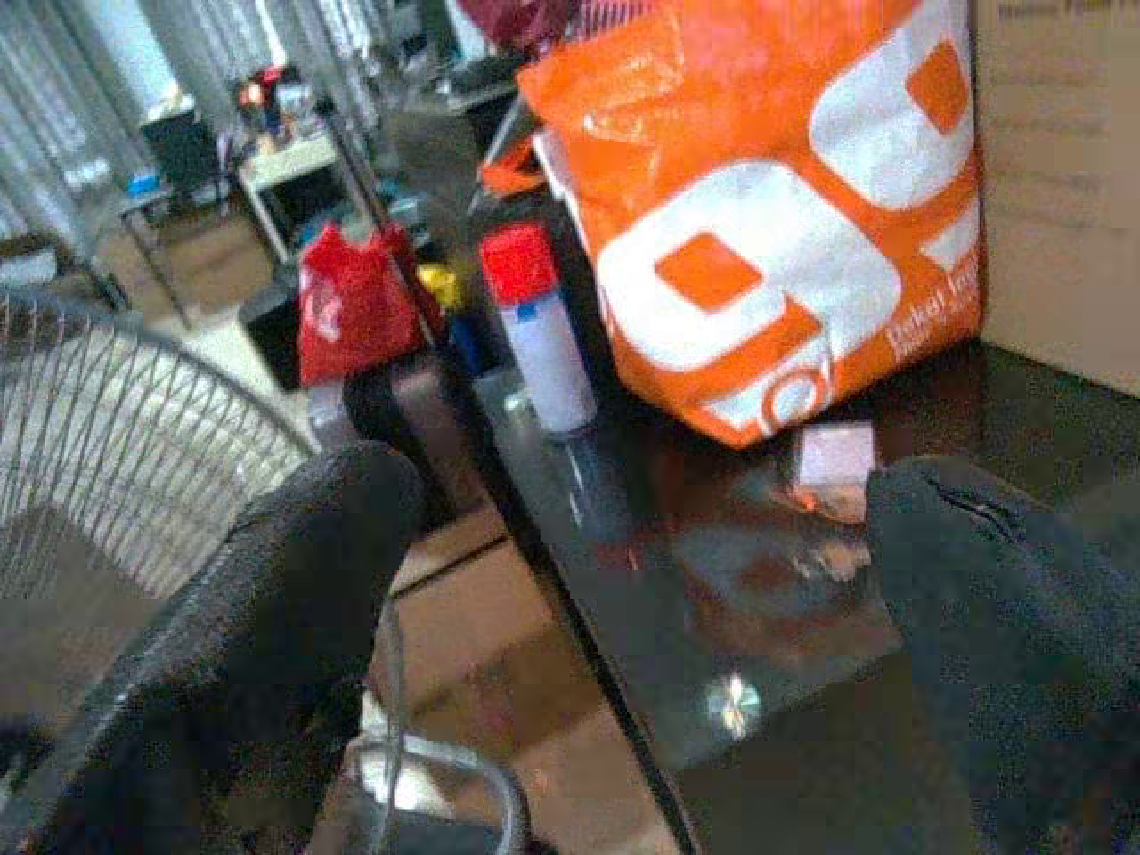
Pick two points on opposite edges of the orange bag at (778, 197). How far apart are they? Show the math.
Real size ≈ 28.6 cm
Endpoints: (594, 260), (974, 131)
Size in the image = √((974 - 594)² + (260 - 131)²) = 401 px
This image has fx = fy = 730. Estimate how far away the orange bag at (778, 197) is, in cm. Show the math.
Depth = focal length × real size / size in the image = 730 × 28.6 / 401 = 52.1 cm
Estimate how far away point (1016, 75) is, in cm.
48.4
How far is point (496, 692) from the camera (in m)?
0.997
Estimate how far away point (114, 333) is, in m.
0.343
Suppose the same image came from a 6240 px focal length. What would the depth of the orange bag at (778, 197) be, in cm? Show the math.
Depth = focal length × real size / size in the image = 6240 × 28.6 / 401 = 445.0 cm
